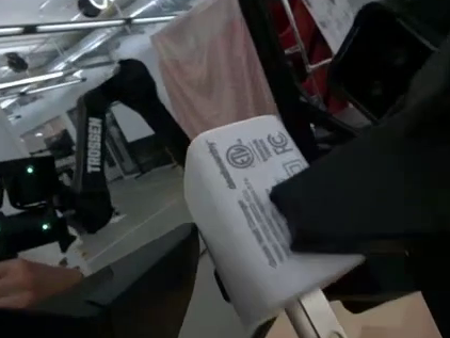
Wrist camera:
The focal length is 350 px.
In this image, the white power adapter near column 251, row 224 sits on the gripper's left.
